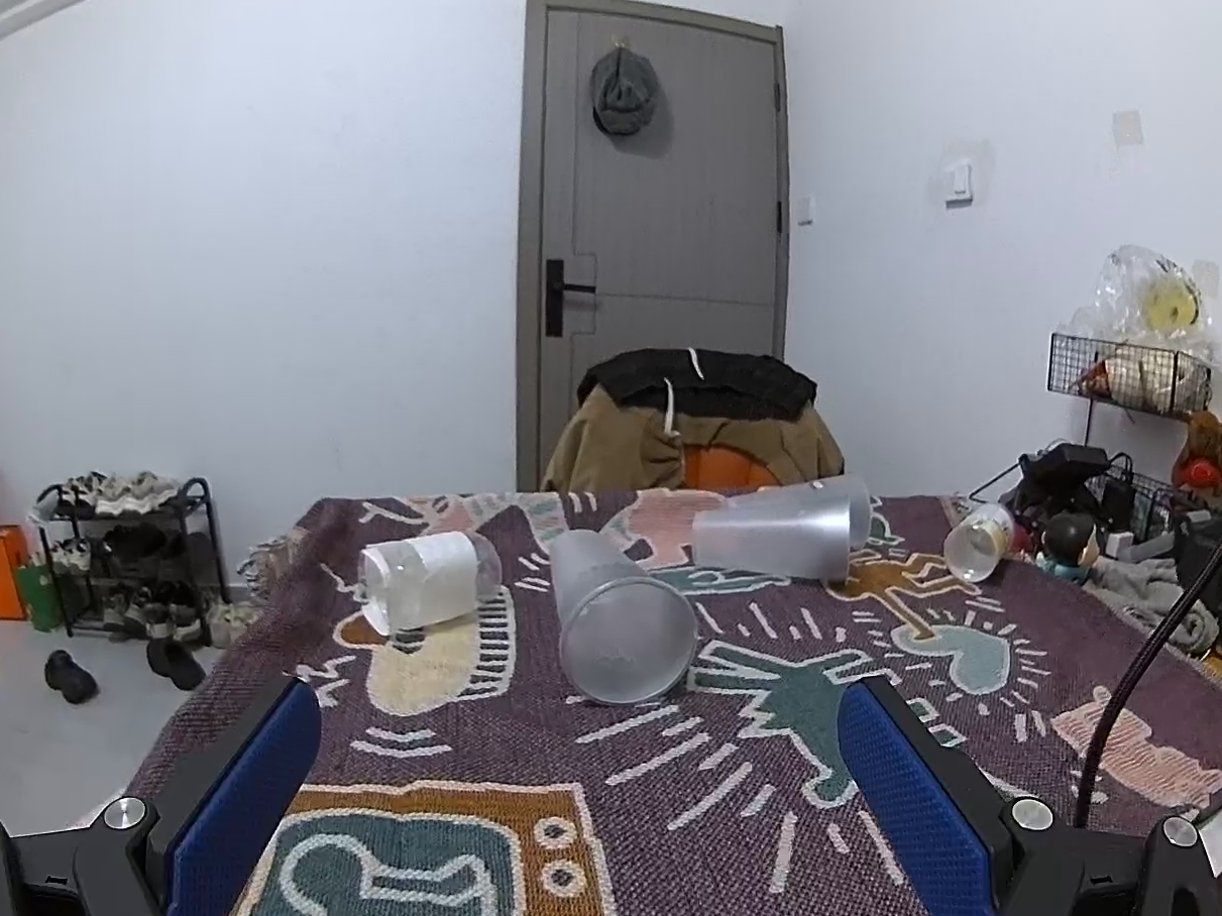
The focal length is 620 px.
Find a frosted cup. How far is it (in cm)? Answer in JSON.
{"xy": [629, 633], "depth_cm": 37.5}
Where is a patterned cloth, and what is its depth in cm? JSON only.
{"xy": [517, 892], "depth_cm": 23.8}
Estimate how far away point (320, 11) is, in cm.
139.4
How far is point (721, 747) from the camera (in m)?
0.342
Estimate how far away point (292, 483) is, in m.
1.856
